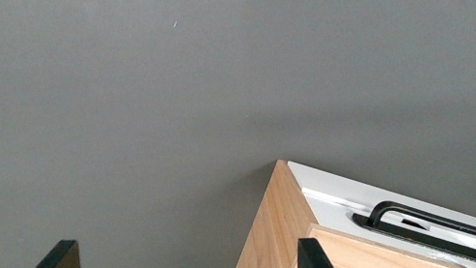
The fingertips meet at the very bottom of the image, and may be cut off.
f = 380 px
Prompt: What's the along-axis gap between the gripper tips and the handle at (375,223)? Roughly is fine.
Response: 26 cm.

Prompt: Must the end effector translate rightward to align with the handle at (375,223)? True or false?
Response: True.

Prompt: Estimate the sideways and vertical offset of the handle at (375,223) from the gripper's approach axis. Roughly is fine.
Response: 20 cm to the right, 8 cm down.

